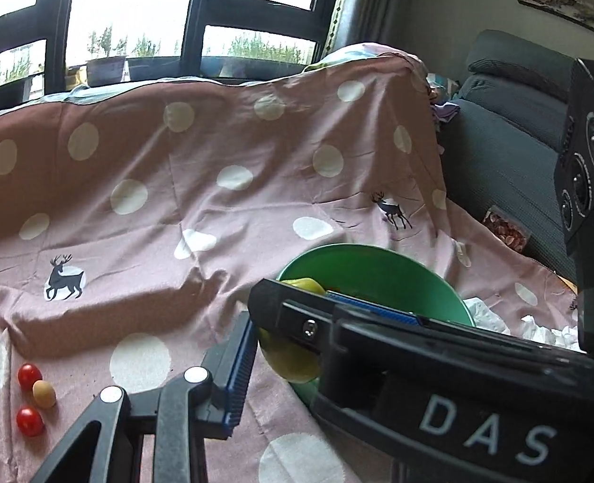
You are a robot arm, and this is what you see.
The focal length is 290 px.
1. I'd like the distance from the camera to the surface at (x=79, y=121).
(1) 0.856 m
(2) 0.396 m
2
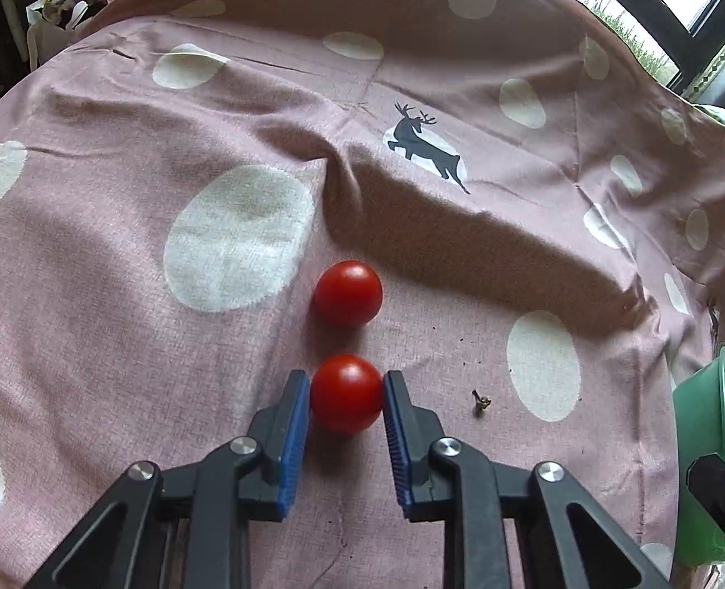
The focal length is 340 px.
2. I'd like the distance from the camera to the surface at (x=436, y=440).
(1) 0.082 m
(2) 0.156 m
1
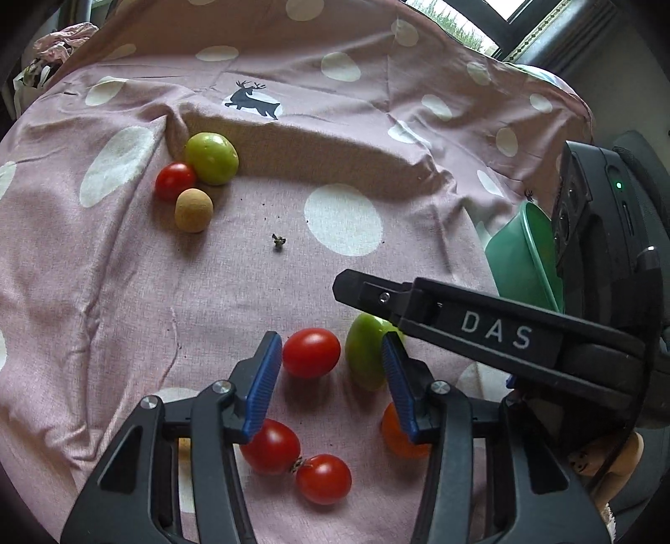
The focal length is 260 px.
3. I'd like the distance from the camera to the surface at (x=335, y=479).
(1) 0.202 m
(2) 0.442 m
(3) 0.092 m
3
